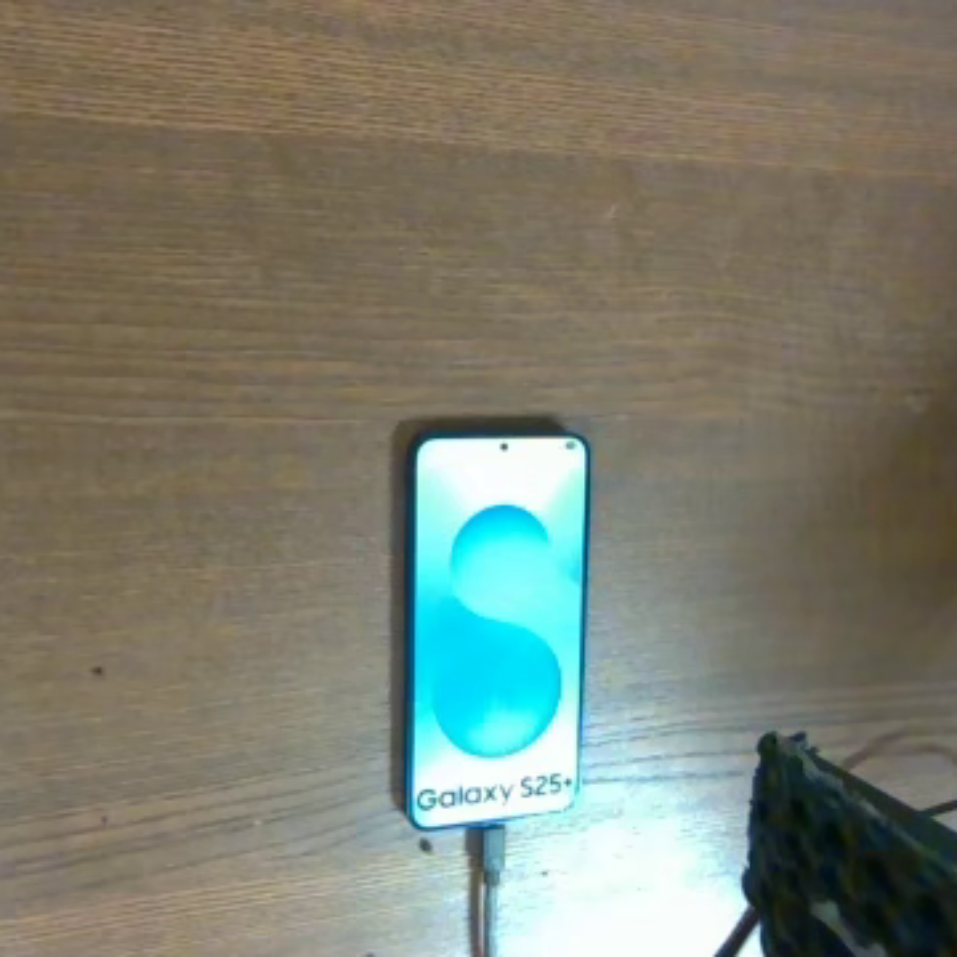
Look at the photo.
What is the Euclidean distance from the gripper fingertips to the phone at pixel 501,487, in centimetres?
The fingertips are 25.0 cm from the phone at pixel 501,487.
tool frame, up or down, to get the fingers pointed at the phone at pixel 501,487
In the gripper frame, the vertical direction toward the phone at pixel 501,487 is down.
